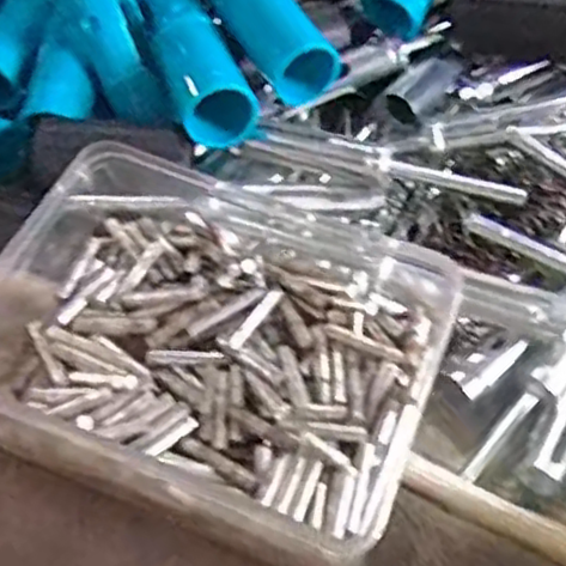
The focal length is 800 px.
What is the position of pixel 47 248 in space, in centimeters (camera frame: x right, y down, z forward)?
(-8.9, -1.3, 30.7)

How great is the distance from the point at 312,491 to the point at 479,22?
237mm

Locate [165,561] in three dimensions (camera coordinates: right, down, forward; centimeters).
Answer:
(-3.7, 8.9, 26.5)

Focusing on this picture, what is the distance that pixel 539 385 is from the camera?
0.990 ft

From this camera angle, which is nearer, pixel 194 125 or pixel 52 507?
pixel 52 507

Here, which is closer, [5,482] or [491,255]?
[5,482]

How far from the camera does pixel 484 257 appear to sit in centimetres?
33.0

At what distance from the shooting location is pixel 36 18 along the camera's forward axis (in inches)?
14.46

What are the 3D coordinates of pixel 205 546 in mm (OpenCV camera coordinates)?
(-25, 84, 264)

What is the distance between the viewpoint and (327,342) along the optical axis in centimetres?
27.9

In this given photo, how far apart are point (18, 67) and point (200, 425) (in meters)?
0.199

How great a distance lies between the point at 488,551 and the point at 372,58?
0.731ft

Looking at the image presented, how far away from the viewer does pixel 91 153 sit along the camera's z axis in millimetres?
289

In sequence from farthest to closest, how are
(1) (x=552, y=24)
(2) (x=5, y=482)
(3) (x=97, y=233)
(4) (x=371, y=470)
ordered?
1. (1) (x=552, y=24)
2. (3) (x=97, y=233)
3. (2) (x=5, y=482)
4. (4) (x=371, y=470)

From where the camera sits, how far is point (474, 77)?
1.242 feet

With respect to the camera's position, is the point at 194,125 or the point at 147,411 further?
the point at 194,125

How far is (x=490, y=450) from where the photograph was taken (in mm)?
295

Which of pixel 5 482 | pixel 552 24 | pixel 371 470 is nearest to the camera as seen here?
pixel 371 470

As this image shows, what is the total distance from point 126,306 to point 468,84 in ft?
0.649

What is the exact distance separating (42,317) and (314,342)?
99mm

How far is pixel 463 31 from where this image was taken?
0.372 metres

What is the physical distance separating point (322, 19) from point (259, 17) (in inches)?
2.55

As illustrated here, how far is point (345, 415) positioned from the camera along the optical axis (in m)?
0.264
